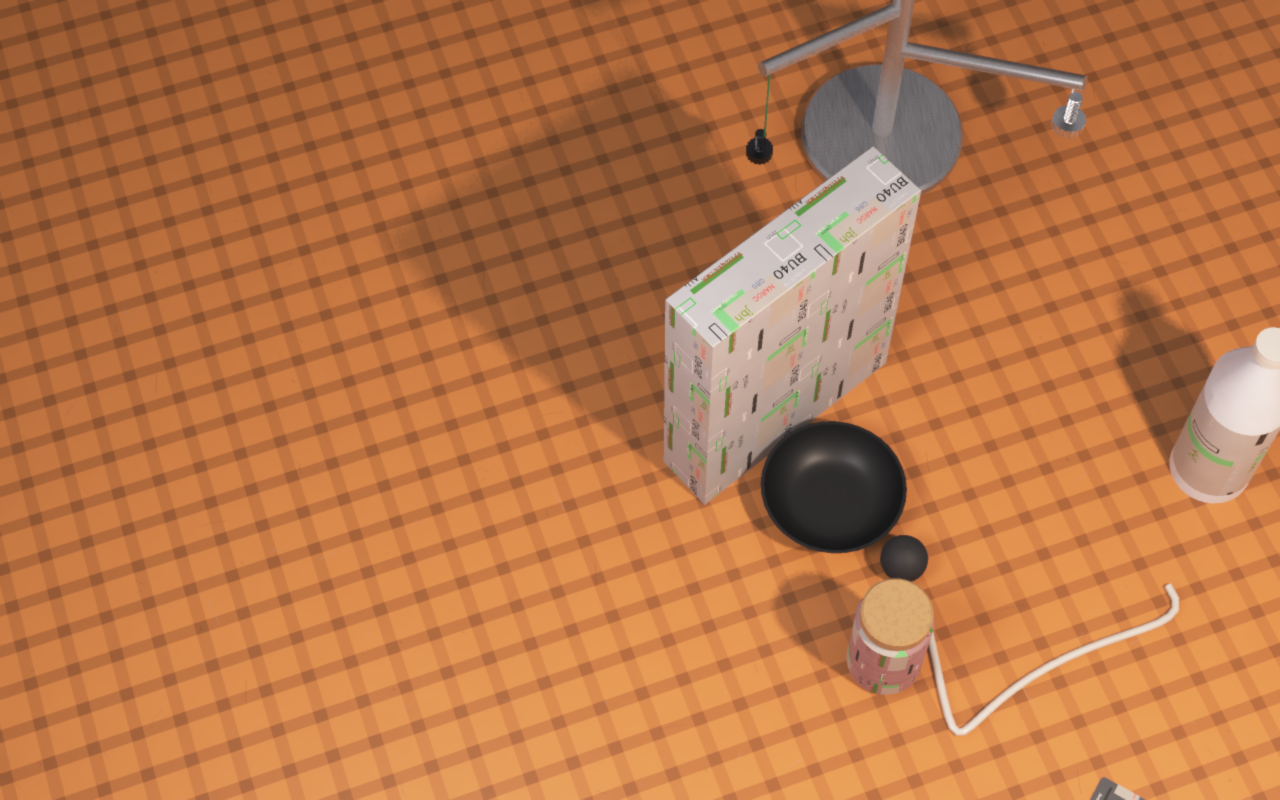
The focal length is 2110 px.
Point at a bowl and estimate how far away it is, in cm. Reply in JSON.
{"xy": [833, 487], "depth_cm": 180.2}
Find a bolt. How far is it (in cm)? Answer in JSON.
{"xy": [1069, 118], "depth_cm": 181.0}
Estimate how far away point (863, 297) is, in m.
1.698
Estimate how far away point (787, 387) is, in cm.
172.8
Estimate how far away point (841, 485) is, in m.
1.803
